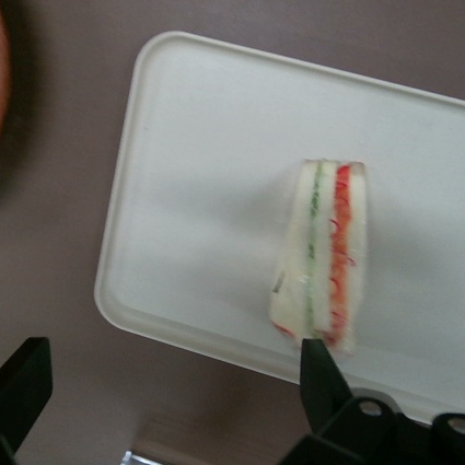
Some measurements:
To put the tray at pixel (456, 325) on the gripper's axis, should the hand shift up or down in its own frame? Move the gripper down.
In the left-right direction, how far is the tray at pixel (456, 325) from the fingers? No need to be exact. That's 9 inches to the right.
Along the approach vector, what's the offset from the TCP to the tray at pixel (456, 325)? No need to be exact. I'd say 7 inches.
